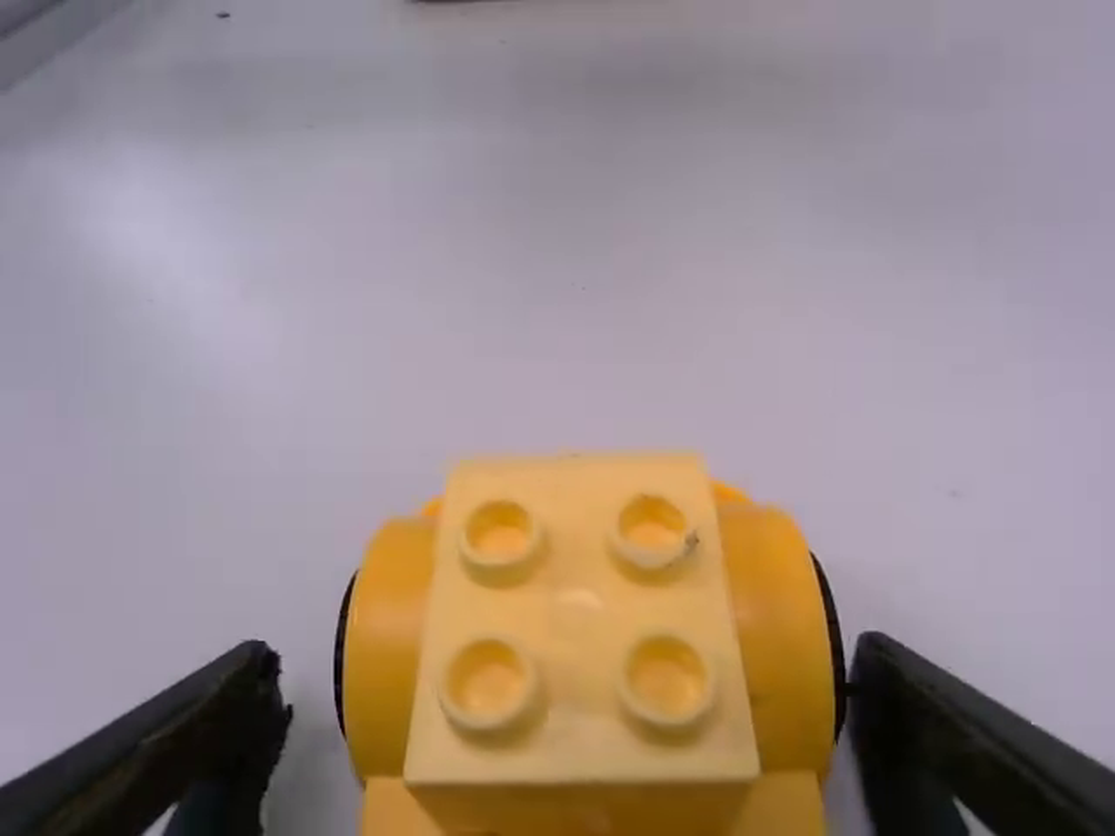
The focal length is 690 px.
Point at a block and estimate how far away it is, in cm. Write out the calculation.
Location: (582, 688)
Edge pixels: (422, 646), (736, 643)
Size in the image = sqrt((736 - 422)^2 + (646 - 643)^2) = 314 px
Physical size: about 3.2 cm
Depth = focal length * physical size / size in the image = 690 * 3.2 / 314 = 7.0 cm
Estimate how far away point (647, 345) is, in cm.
15.9
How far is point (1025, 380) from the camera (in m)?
0.142
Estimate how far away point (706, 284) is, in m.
0.173
